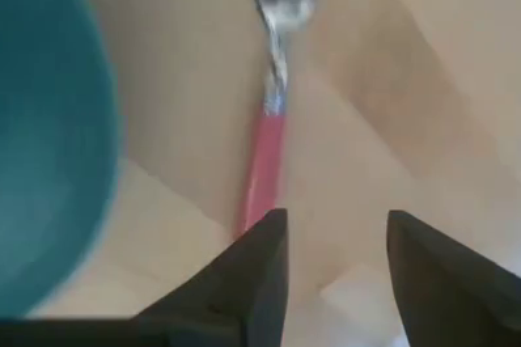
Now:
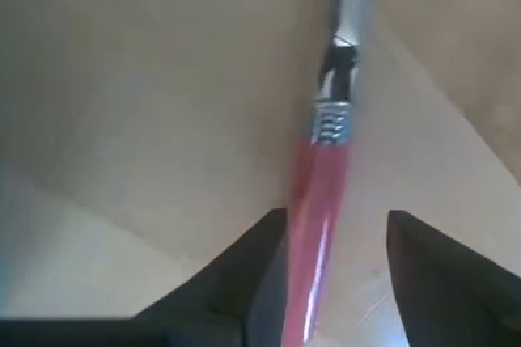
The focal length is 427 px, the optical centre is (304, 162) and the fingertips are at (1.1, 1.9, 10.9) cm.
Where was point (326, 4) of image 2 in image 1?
[266, 43]
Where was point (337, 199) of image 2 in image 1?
[277, 162]
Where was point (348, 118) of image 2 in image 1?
[284, 99]
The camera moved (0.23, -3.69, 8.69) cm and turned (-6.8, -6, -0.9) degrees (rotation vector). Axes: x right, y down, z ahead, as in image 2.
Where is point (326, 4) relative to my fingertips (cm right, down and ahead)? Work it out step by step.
Match in image 1: (266, 43)
Lens distortion: too large to triangulate
Depth ≈ 9.3 cm
Right of the camera = (x - centre x) × depth / focal length = (326 - 304) × 9.3 / 427 = 0.5 cm
Down from the camera = (y - centre y) × depth / focal length = (4 - 162) × 9.3 / 427 = -3.4 cm
Offset = (right, down, depth) - fingertips = (0.5, -3.4, 9.3) - (1.1, 1.9, 10.9) = (-0.6, -5.3, -1.6) cm
If I closed now, would that point be between the fingertips? no
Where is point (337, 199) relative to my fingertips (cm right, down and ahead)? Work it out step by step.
Match in image 1: (277, 162)
Lens distortion: small
Corrected for the turn = (277, 162) rotated by (6.8, 6, 0.9) degrees = (322, 111)
Disparity in y = 111 - 199 = -88 px
Pixels from centre = 111 - 162 = -51 px
Depth = (focal length × move down - pixels from centre × move ahead) / disparity = (427 × (-3.69) - (-51) × 8.69) / (-88) = (-1575.63 - (-443.19)) / (-88) = -1132.44 / (-88) = 12.9 cm
Right of the camera = (x - centre x) × depth / focal length = (337 - 304) × 12.9 / 427 = 1.0 cm
Down from the camera = (y - centre y) × depth / focal length = (199 - 162) × 12.9 / 427 = 1.1 cm
Offset = (right, down, depth) - fingertips = (1.0, 1.1, 12.9) - (1.1, 1.9, 10.9) = (-0.1, -0.8, 2.0) cm
If I closed now, would that point be between the fingertips? no
